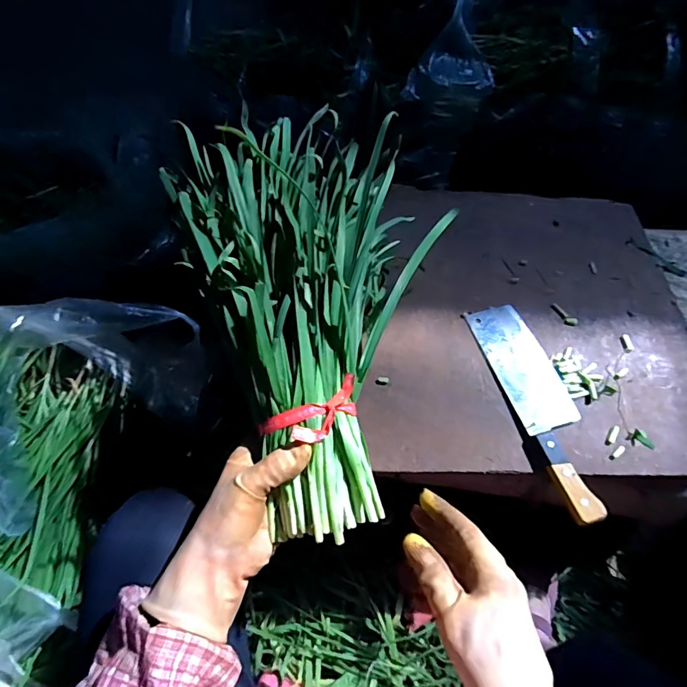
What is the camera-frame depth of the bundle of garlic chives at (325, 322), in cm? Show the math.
Edge pixels: (243, 110), (372, 523)
Physical size parallel to the image plane ≈ 40.0 cm
Apparent size = √((372 − 243)² + (523 − 110)²) = 433 px
Focal length ≈ 420 px
Distance = focal length × physical size ÷ apparent size = 420 × 40.0 ÷ 433 = 38.8 cm
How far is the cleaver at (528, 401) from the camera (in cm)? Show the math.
Edge pixels: (489, 307), (605, 518)
Physical size parallel to the image plane ≈ 28.4 cm
Apparent size = √((605 − 489)² + (518 − 307)²) = 241 px
Distance = focal length × physical size ÷ apparent size = 420 × 28.4 ÷ 241 = 49.5 cm
